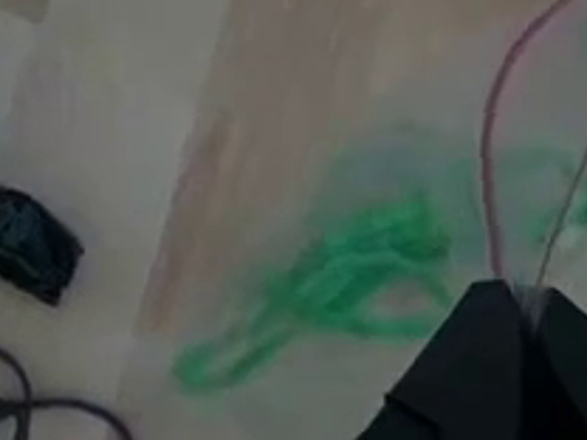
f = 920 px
### Range to the point at (213, 275)? Reply in plain English.
Roughly 24.3 cm.

### Range to the point at (433, 396)? Reply in plain English.
Roughly 7.5 cm.

### Range to the point at (179, 190)? Reply in plain English.
Roughly 24.1 cm.

